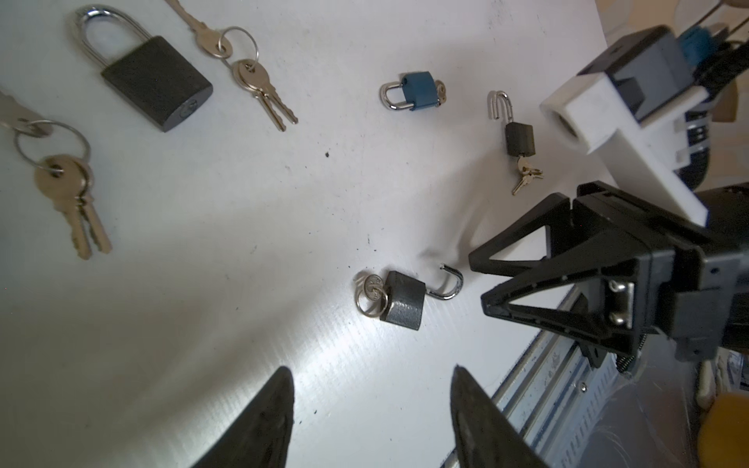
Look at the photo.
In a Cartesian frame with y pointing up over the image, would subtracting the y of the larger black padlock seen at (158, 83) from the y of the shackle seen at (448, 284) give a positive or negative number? Negative
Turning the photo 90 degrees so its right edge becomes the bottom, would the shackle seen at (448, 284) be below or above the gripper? Below
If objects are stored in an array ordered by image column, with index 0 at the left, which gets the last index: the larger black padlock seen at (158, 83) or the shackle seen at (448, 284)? The shackle
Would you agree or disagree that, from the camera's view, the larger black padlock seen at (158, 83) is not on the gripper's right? Agree
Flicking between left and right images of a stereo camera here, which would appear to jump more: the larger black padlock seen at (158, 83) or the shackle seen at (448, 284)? The larger black padlock
